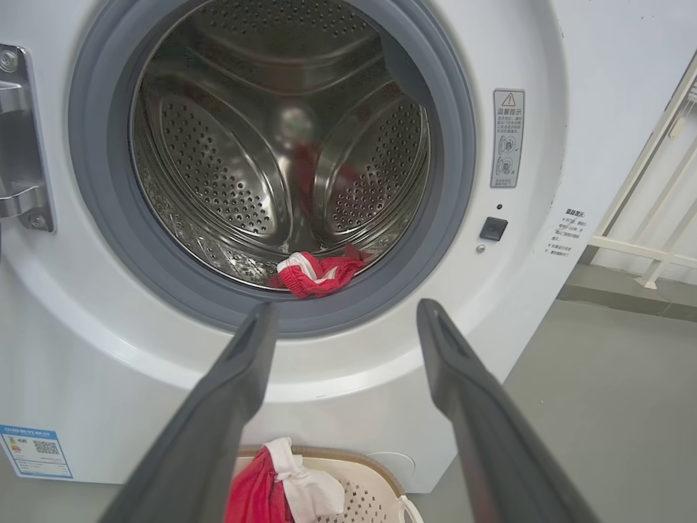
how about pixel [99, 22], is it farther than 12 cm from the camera yes
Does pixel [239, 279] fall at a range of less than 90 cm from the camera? yes
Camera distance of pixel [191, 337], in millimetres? approx. 377 mm
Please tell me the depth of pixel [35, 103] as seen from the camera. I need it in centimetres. approx. 26.0 cm
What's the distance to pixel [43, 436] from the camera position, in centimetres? approx. 40.2 cm
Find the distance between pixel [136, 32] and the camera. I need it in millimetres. approx. 249 mm
